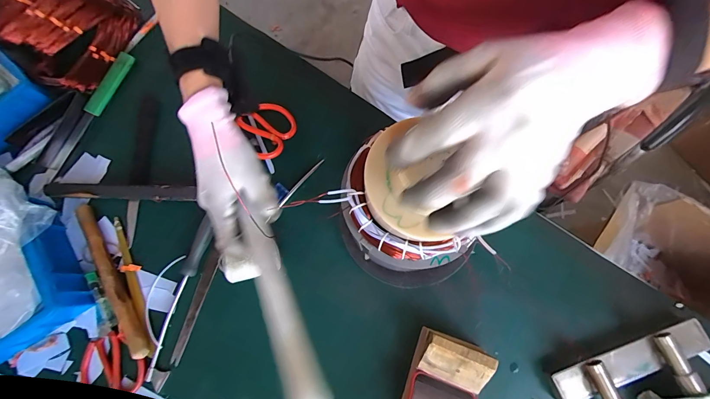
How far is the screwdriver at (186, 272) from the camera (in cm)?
46.6
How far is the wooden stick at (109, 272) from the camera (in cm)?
47.9
